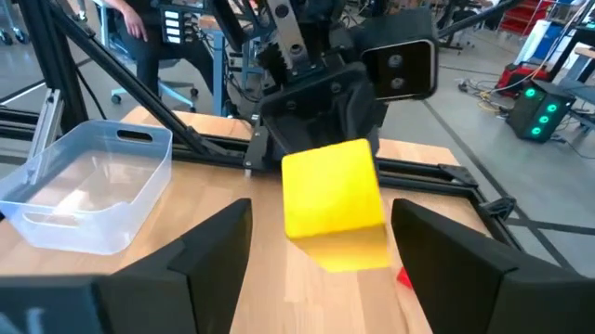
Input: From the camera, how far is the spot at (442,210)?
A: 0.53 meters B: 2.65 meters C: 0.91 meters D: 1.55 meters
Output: A
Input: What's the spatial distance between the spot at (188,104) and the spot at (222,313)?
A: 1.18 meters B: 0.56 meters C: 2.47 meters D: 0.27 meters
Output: C
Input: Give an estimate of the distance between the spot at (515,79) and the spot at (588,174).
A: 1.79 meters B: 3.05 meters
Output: A
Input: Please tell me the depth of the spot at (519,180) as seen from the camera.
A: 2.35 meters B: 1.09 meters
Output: A
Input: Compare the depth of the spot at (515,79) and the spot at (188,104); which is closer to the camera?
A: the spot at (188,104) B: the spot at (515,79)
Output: A
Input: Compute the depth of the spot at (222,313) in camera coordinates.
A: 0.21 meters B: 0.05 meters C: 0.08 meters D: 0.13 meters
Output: C
